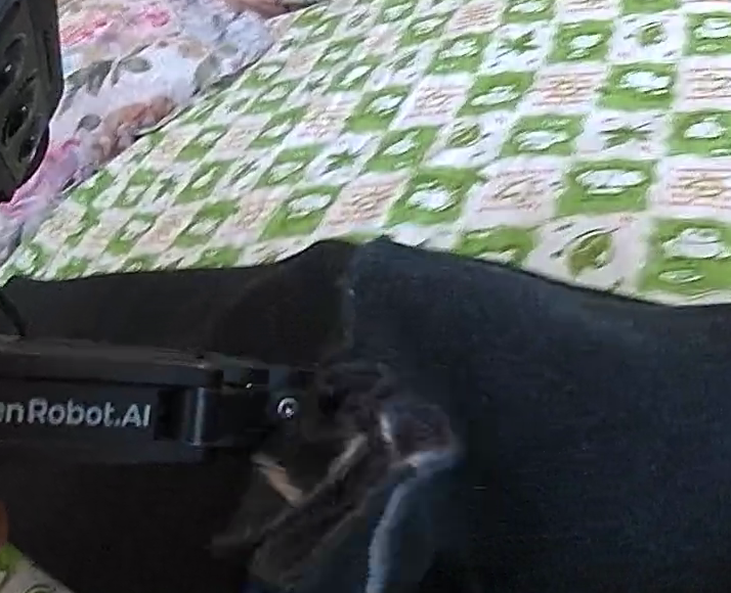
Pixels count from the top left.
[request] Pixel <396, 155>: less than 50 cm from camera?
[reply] Yes.
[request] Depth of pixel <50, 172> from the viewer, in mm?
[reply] 545 mm.
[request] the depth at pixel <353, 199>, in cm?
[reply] 32.3 cm.
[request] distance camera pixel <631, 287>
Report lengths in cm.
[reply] 19.9 cm.
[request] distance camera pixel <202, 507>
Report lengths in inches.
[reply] 6.9 in.
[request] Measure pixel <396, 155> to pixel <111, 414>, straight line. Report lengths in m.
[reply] 0.264 m.
